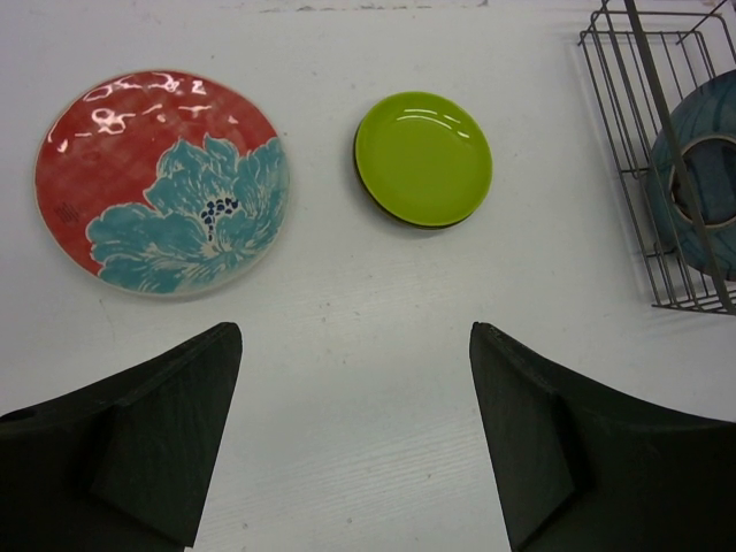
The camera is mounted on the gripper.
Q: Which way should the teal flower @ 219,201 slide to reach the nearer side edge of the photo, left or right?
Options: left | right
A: left
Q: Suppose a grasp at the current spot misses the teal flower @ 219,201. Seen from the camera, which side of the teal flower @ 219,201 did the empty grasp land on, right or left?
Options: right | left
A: right
